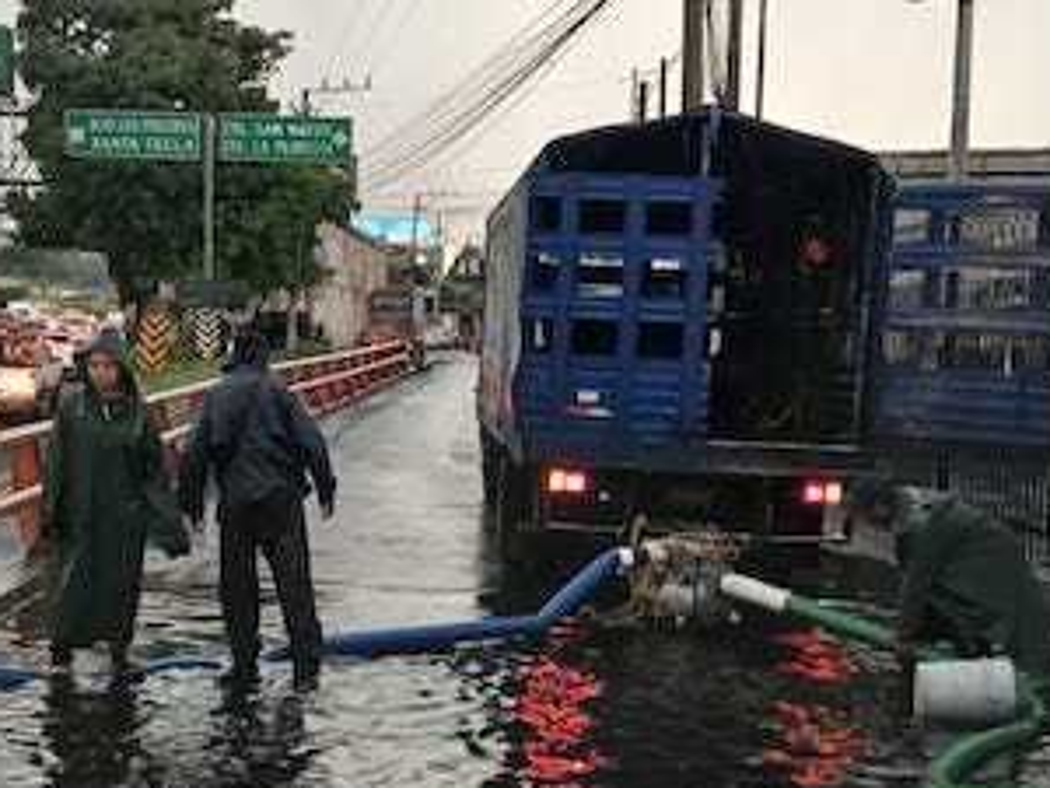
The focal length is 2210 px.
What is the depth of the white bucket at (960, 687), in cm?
880.5
